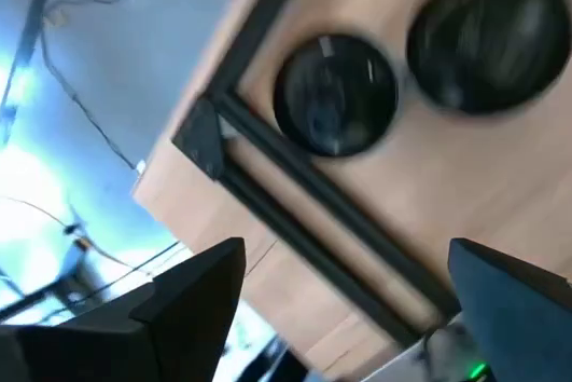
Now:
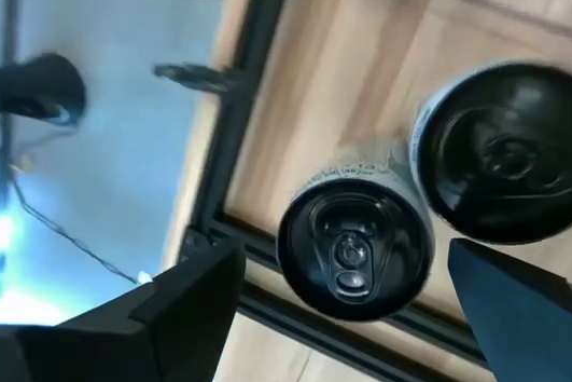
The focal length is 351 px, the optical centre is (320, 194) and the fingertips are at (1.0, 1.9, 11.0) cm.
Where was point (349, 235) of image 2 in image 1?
[339, 82]
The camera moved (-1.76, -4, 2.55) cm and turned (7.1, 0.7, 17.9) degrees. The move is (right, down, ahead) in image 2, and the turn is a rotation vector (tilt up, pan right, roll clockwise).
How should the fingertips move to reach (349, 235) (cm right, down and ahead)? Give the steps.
Same point in image 1: (339, 82)
Lens distortion: small
With the camera's turn undone = (339, 82) rotated by (-7.1, -0.7, -17.9) degrees = (307, 128)
Disparity in y = 128 − 235 = -107 px
Pixels from centre = 128 − 194 = -66 px
Depth = (focal length × move down − pixels from centre × move ahead) ÷ disparity = (351 × (-4) − (-66) × 2.55) ÷ (-107) = (-1404 − (-168.3)) ÷ (-107) = -1235.7 ÷ (-107) = 11.5 cm
Right of the camera = (x − centre x) × depth ÷ focal length = (349 − 320) × 11.5 ÷ 351 = 1.0 cm
Down from the camera = (y − centre y) × depth ÷ focal length = (235 − 194) × 11.5 ÷ 351 = 1.3 cm
From the fingertips = (right, down, depth) − fingertips = (1.0, 1.3, 11.5) − (1.0, 1.9, 11.0) = (0.0, -0.6, 0.5) cm
Between the fingers? maybe
